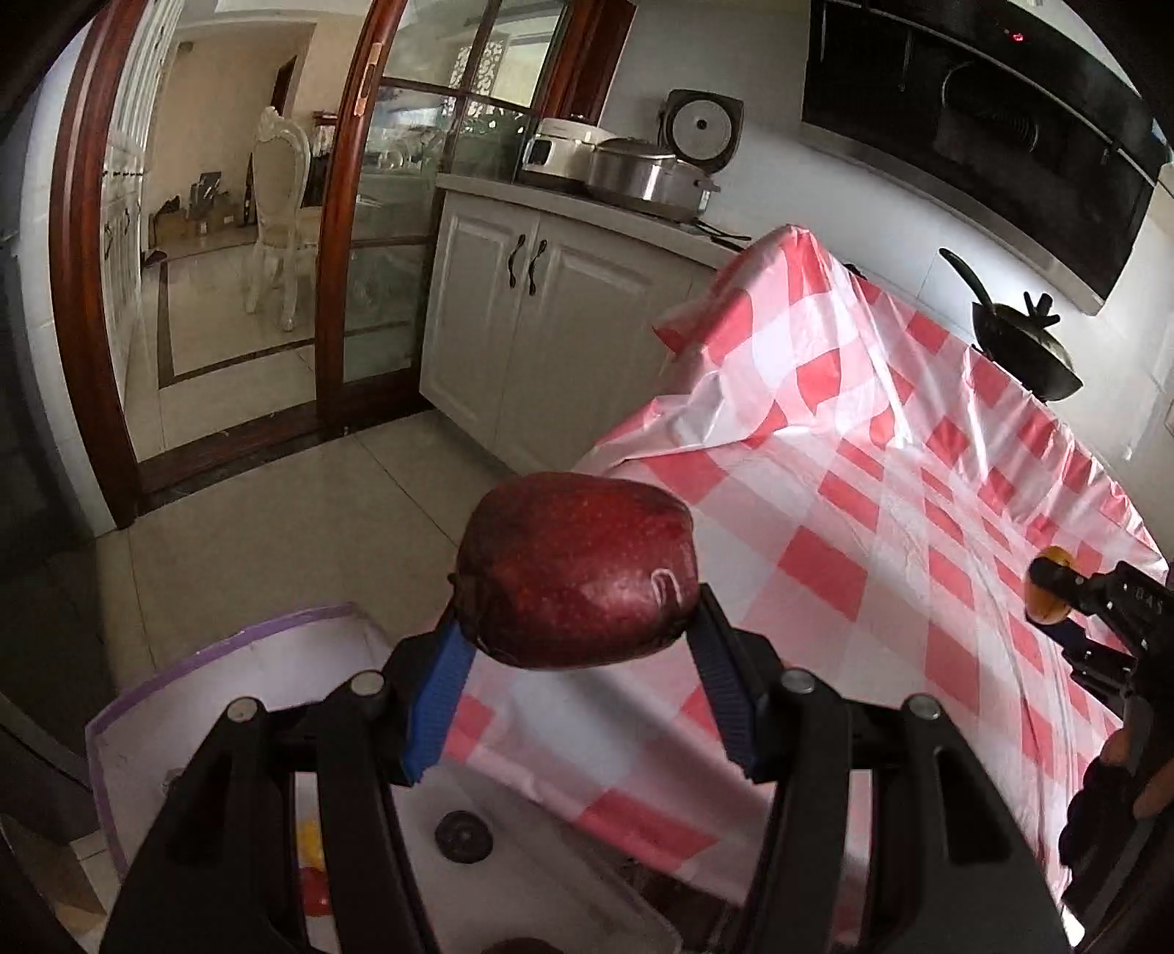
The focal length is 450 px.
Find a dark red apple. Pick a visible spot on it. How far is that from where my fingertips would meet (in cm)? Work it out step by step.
Where the fingertips would meet: pixel (584, 601), depth ≈ 13.1 cm
Dark red apple: pixel (572, 568), depth ≈ 10.1 cm
Forward = object depth − fingertip depth = 10.1 − 13.1 = -3.0 cm
Right of the fingertips ≈ -0.3 cm
Down from the fingertips ≈ -1.6 cm
Distance = √(forward² + right² + down²) = √((-3.0)² + (-0.3)² + (-1.6)²) = 3.4 cm
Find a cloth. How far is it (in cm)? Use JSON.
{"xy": [874, 488], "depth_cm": 35.0}
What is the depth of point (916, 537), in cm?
30.3
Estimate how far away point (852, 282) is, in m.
0.502
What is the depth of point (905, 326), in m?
0.480
